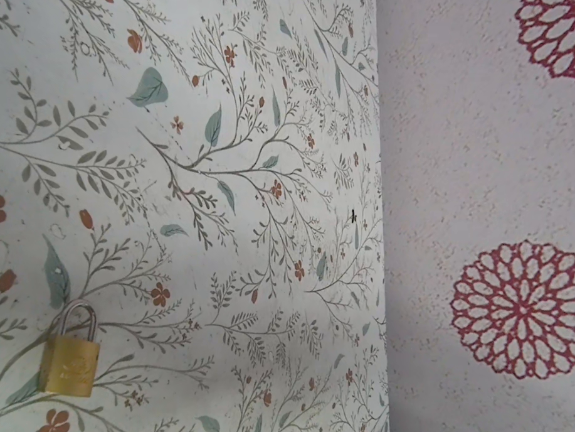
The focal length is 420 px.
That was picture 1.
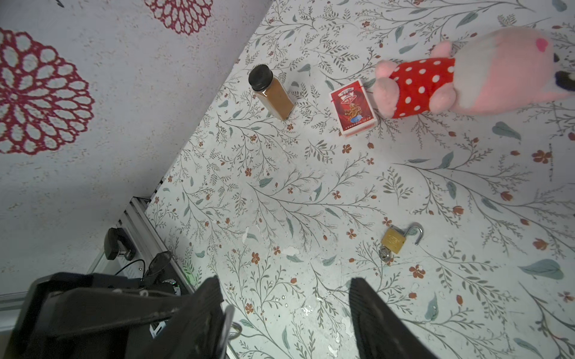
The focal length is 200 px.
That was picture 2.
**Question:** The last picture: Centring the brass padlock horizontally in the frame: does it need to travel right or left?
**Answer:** left

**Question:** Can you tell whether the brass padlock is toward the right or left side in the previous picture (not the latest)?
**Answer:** left

